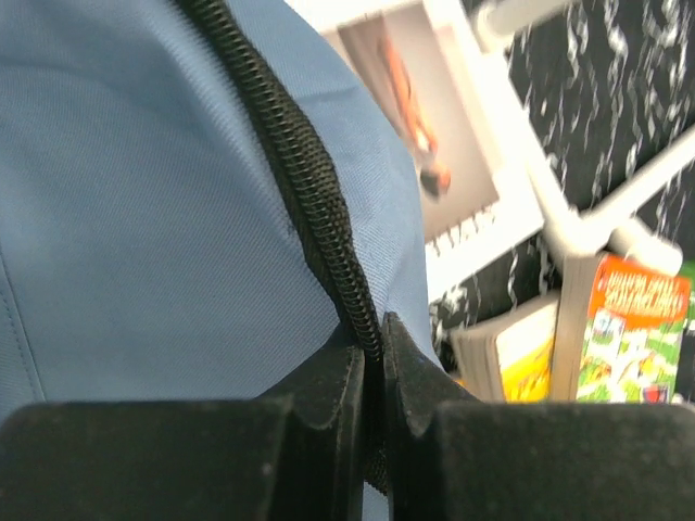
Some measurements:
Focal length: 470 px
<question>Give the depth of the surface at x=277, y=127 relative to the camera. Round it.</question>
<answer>about 4 inches</answer>
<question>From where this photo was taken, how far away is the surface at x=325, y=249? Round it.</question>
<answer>about 4 inches</answer>
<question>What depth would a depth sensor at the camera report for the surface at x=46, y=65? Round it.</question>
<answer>about 6 inches</answer>
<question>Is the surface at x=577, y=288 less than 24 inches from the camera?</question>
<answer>yes</answer>
